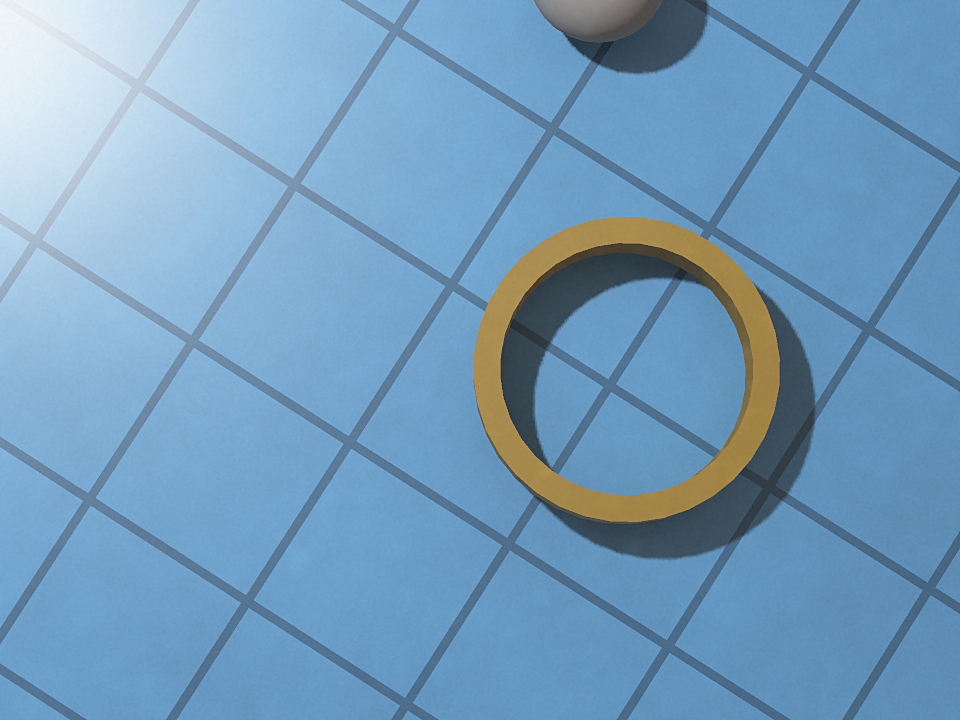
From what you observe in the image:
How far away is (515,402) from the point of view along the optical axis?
2.761 feet

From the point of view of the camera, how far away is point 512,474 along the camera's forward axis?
32.94 inches

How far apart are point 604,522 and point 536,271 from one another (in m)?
0.080

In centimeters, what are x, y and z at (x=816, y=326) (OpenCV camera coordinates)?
(10.4, -1.0, 84.3)

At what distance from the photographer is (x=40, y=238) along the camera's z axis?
0.846m

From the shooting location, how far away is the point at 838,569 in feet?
2.746

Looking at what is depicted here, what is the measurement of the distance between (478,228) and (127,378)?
0.118m

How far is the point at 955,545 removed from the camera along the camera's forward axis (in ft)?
2.748

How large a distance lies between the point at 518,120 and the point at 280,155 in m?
0.075

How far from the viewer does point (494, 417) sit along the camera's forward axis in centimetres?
81.7

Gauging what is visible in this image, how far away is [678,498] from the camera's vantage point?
0.815 meters

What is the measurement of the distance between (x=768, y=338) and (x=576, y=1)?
0.381ft

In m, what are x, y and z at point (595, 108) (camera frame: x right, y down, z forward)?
(0.036, -0.078, 0.849)

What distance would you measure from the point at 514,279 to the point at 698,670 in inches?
5.22

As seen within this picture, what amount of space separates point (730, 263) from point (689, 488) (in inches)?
2.71

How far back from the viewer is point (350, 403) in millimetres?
842

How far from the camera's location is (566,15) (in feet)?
2.689

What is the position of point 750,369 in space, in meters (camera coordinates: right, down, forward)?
(0.082, 0.003, 0.826)
